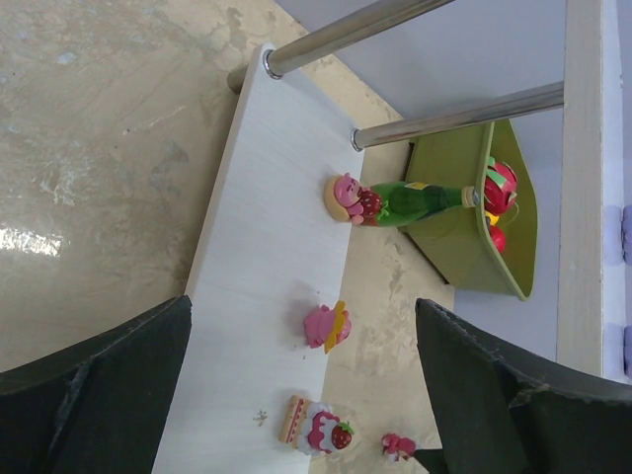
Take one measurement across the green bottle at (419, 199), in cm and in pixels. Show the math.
Physical span ~ 5.1 cm
Opposite edges: (418, 183), (422, 218)
Apparent span = sqrt((422 - 418)**2 + (218 - 183)**2) = 35 px
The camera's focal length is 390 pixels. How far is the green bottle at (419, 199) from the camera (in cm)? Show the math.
Distance = focal length * physical span / apparent span = 390 * 5.1 / 35 = 56.8 cm
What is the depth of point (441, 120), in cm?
42.8
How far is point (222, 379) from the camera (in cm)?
34.6
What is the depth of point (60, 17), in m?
0.312
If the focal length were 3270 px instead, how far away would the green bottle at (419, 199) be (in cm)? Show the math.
Distance = focal length * physical span / apparent span = 3270 * 5.1 / 35 = 476.5 cm
